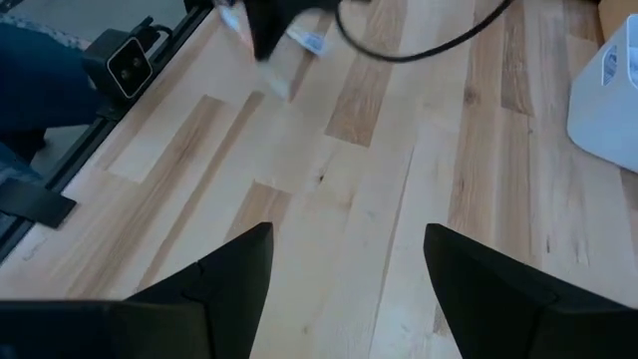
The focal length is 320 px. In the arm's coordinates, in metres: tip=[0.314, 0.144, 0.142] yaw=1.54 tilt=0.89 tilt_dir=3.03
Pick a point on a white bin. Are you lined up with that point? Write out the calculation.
White bin: at (603, 98)
Going straight down, the gripper lands at: (312, 310)
Gap right in the image: about 0.279 m
Gap up in the image: about 0.192 m
Image right, in the arm's axes = (cos(yaw), sin(yaw)) = (cos(1.54), sin(1.54)) = (0.031, 1.000)
Image up, in the arm's axes = (-sin(yaw), cos(yaw)) = (-1.000, 0.031)
Move = gap right * image right + gap up * image up = 0.279 * (0.031, 1.000) + 0.192 * (-1.000, 0.031) = (-0.183, 0.285) m
New position = tip + move = (0.314, 0.144) + (-0.183, 0.285) = (0.131, 0.429) m
Length of the move = sqrt((-0.183)^2 + 0.285^2) = 0.339 m
Lined up (within 0.02 m)? 0.339 >= 0.02, so no
